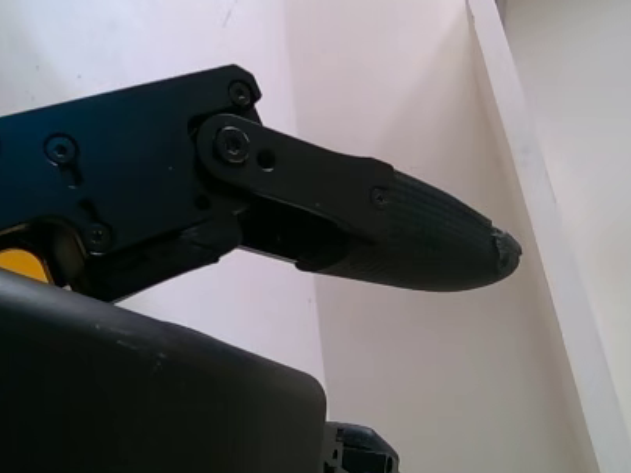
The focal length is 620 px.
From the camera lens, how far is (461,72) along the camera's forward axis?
69.5 cm

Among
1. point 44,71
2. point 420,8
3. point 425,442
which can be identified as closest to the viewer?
point 44,71

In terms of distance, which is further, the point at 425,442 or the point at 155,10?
the point at 425,442

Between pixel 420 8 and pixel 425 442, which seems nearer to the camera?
pixel 425 442

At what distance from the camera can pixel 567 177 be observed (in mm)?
574

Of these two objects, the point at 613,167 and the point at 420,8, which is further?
the point at 420,8

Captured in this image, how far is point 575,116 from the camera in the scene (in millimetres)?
583

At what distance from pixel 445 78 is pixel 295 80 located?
209 millimetres

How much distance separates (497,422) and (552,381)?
61 mm

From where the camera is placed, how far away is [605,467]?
0.345 meters

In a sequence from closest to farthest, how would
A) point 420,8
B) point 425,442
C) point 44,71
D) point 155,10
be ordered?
point 44,71, point 155,10, point 425,442, point 420,8

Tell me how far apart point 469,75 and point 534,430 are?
0.376 metres

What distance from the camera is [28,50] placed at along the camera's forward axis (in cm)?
29.6

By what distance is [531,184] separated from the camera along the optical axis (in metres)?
0.444

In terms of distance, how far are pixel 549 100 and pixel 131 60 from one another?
0.398 m

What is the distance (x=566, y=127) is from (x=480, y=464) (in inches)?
12.45

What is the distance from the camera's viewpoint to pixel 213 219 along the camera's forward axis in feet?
0.293

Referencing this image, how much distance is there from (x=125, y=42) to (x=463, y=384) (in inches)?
16.22

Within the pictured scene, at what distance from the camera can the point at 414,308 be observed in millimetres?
611

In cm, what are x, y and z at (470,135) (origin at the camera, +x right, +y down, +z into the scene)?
(16.6, -10.9, 67.2)

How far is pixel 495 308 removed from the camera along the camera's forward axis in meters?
0.571

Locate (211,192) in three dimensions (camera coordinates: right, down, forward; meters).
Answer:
(-0.015, -0.006, 0.089)

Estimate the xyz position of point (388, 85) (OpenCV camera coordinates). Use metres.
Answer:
(0.086, -0.182, 0.744)
